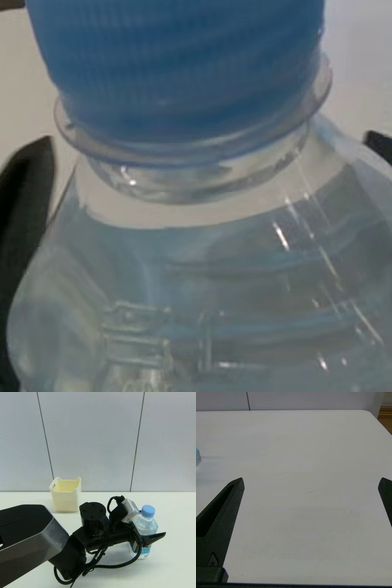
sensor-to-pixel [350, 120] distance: 33.2 cm.
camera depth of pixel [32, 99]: 41.1 cm.
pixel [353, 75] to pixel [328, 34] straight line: 7.0 cm.
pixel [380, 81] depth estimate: 36.0 cm.
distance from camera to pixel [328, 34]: 42.6 cm.
